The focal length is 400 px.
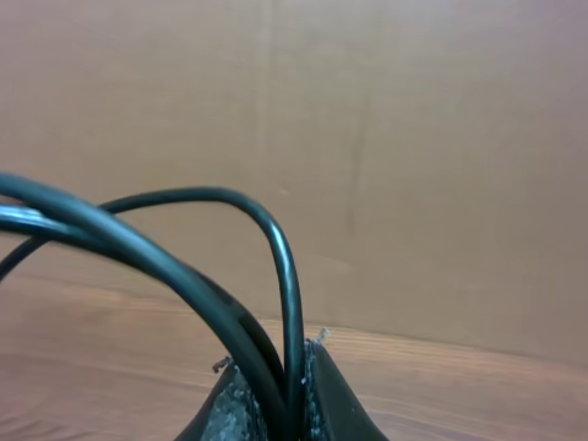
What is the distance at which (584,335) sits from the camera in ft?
1.908

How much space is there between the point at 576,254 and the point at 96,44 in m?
0.704

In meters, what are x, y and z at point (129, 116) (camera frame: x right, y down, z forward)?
(-0.234, -0.147, 0.561)

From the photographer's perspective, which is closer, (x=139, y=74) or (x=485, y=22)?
(x=485, y=22)

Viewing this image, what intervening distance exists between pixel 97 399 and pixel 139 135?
0.358 meters

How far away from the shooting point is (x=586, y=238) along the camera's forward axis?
521 mm

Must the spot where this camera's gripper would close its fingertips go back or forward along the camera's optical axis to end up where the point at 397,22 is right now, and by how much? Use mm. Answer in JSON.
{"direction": "forward", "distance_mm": 359}

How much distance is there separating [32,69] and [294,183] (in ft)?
1.330

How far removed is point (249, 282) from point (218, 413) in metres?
0.591

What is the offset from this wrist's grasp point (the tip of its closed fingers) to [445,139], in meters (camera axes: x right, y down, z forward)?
(0.191, -0.137, 0.404)

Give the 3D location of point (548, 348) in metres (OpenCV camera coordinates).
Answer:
(0.387, 0.195, 0.601)

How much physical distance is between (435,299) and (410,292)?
1.49 inches

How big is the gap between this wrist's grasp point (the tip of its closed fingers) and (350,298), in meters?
0.543

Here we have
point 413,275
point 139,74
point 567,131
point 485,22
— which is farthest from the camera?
point 413,275

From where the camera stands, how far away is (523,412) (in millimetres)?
500

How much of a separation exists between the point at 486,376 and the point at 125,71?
65.0 cm

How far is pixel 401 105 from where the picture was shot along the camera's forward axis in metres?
0.491

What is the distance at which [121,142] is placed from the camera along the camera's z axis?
57.9 cm

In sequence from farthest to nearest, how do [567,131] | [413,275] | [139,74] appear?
[413,275] → [139,74] → [567,131]

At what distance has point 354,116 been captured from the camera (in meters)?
0.507

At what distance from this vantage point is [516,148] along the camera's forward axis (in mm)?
489

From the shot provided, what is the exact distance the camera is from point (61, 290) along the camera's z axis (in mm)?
706

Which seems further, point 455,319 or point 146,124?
point 455,319

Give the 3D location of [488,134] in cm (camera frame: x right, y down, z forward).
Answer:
(23.9, -10.7, 48.8)

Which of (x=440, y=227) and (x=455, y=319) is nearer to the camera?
(x=440, y=227)

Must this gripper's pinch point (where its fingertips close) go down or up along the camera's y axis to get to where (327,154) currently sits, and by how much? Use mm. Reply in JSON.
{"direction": "up", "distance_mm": 122}

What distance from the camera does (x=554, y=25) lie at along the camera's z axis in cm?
42.9
